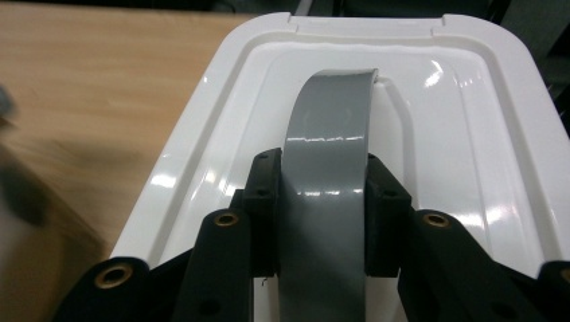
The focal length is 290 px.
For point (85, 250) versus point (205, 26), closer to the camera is point (85, 250).
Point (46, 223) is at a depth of 225 mm.
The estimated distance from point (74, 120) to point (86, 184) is 92 mm.
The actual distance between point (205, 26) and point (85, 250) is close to 306 mm.
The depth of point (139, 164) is 253 mm.
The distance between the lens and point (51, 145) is 274 mm.
